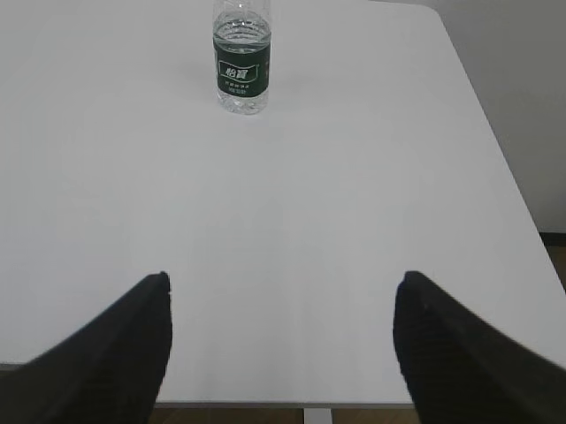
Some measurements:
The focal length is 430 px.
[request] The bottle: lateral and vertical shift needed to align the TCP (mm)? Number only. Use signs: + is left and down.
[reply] [+32, -13]
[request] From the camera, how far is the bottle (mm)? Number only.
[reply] 445
